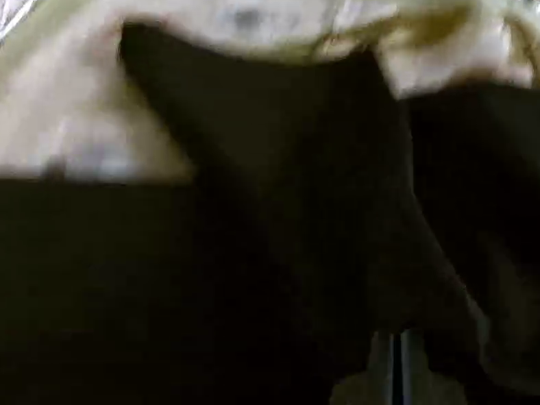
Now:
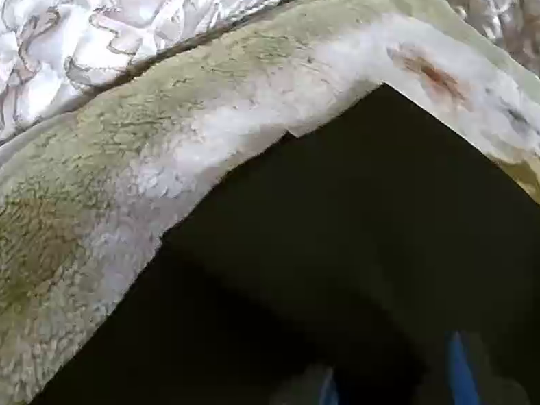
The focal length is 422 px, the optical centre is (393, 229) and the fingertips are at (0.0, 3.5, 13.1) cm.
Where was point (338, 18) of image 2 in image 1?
[36, 35]
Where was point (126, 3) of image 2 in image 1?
out of view
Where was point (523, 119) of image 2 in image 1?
[256, 14]
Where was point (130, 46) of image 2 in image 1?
out of view
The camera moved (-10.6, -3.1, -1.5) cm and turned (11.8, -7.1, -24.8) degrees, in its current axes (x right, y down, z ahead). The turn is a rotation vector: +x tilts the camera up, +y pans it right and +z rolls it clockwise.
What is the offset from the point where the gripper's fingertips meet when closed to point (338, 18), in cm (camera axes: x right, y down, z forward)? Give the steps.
In image 1: (36, 35)
Lens distortion: too large to triangulate
Depth ≈ 25.3 cm
Right of the camera ≈ -3.6 cm
Down from the camera ≈ -14.0 cm
Offset = (right, down, depth) - fingertips = (-3.6, -14.0, 25.3) - (0.0, 3.5, 13.1) = (-3.6, -17.5, 12.2) cm
Would closing now pinch that exact spot? no
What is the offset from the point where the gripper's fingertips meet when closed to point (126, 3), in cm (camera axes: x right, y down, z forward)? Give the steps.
In image 1: out of view, so can't triangulate
Depth ≈ 13.9 cm
Right of the camera ≈ -11.8 cm
Down from the camera ≈ -10.0 cm
Offset = (right, down, depth) - fingertips = (-11.8, -10.0, 13.9) - (0.0, 3.5, 13.1) = (-11.8, -13.5, 0.8) cm
Would closing now pinch that exact spot? no
